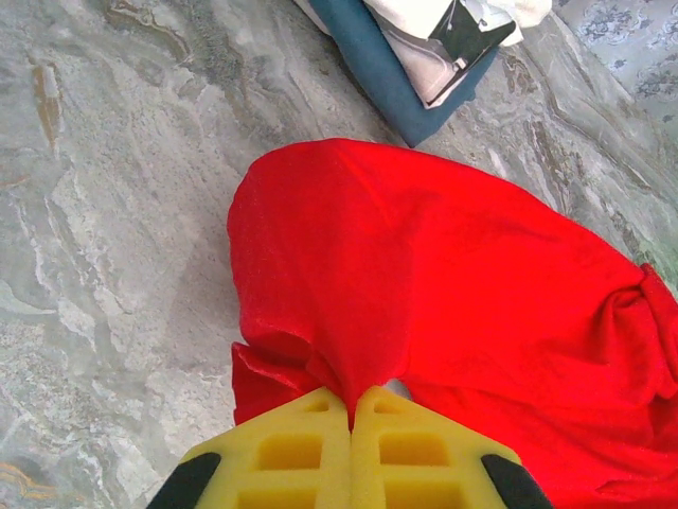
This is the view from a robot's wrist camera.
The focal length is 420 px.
Input: At what distance from the camera does the surface at 176,331 appear in cm?
Output: Close to 25 centimetres.
Input: If you stretched a string from the surface at 382,470 straight to the surface at 567,121, how long would it be in cm?
Output: Roughly 53 centimetres in a straight line.
Input: How far do you reckon the surface at 525,288 is from the surface at 400,94 in cm?
Output: I'd say 18 centimetres.
Input: What's the length of the vector from the surface at 212,441 to the surface at 176,331 in cm?
Output: Best guess: 20 centimetres.
